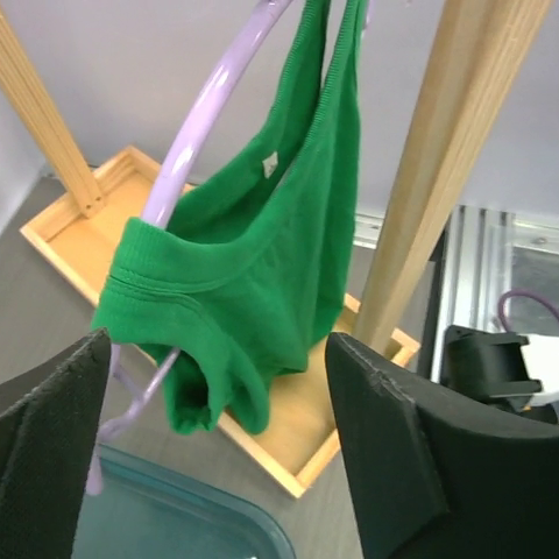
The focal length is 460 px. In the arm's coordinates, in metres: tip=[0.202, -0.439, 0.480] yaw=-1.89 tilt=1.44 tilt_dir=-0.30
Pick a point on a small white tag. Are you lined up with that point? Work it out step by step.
Small white tag: at (271, 162)
Where the gripper would land, going straight down: (278, 503)
Error right in the picture ≈ 0.021 m
Error up in the picture ≈ 0.138 m
Picture right, in the arm's axes = (cos(yaw), sin(yaw)) = (cos(-1.89), sin(-1.89)) = (-0.314, -0.949)
Picture up, in the arm's axes = (-sin(yaw), cos(yaw)) = (0.949, -0.314)
Move = error right · picture right + error up · picture up = 0.021 · (-0.314, -0.949) + 0.138 · (0.949, -0.314) = (0.124, -0.063) m
New position = tip + move = (0.202, -0.439) + (0.124, -0.063) = (0.326, -0.502) m
Distance to move = √(0.124² + (-0.063)²) = 0.139 m
Lined up (within 0.02 m)? 0.139 ≥ 0.02, so no
